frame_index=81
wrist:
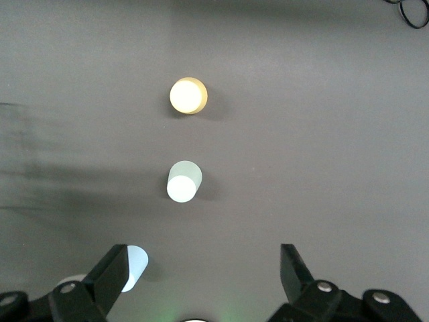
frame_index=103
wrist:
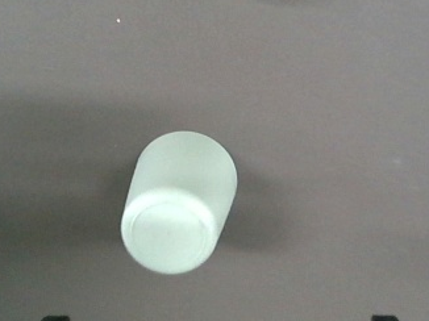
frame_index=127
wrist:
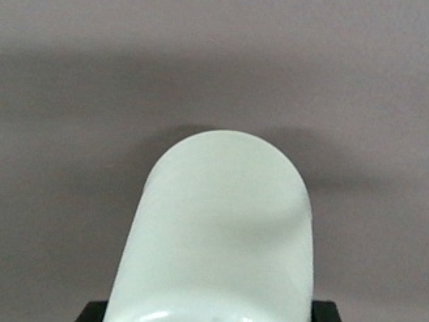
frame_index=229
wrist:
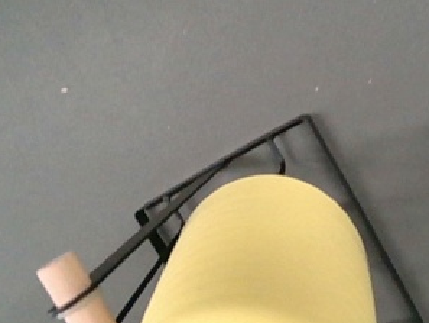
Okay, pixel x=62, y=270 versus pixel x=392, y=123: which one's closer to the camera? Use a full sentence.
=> Out of pixel x=62, y=270 and pixel x=392, y=123, closest to the camera is pixel x=62, y=270.
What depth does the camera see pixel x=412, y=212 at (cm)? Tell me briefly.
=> The scene depth at pixel x=412, y=212 is 32.6 cm.
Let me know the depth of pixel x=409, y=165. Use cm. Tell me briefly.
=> The distance between the lens and pixel x=409, y=165 is 32.1 cm.
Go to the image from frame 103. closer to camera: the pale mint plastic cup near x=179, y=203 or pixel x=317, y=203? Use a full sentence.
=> Between pixel x=317, y=203 and the pale mint plastic cup near x=179, y=203, the nearer to the camera turns out to be the pale mint plastic cup near x=179, y=203.
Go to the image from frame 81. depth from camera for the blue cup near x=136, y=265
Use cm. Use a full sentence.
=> Relative to the camera, the blue cup near x=136, y=265 sits at a depth of 58.1 cm.
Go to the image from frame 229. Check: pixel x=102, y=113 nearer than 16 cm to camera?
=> nope
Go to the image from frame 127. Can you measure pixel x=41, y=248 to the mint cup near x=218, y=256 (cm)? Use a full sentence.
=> As the crow flies, pixel x=41, y=248 to the mint cup near x=218, y=256 is 15.8 cm.
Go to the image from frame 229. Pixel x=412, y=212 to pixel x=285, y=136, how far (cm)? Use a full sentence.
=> Measured point to point, pixel x=412, y=212 and pixel x=285, y=136 are 9.0 cm apart.
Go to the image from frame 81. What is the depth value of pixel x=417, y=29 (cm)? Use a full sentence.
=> The estimated depth of pixel x=417, y=29 from the camera is 53.0 cm.
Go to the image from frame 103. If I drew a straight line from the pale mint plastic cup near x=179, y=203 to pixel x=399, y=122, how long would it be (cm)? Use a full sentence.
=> From the pale mint plastic cup near x=179, y=203 to pixel x=399, y=122 it is 17.6 cm.
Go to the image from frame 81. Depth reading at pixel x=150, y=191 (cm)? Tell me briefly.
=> Pixel x=150, y=191 is at a depth of 60.0 cm.
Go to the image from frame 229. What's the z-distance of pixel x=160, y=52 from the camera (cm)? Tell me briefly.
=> The range from the camera to pixel x=160, y=52 is 35.0 cm.
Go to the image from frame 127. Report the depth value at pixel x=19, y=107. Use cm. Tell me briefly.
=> Measured from the camera, pixel x=19, y=107 is 23.1 cm away.
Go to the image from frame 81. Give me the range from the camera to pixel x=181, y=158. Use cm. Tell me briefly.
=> The distance between the lens and pixel x=181, y=158 is 58.4 cm.
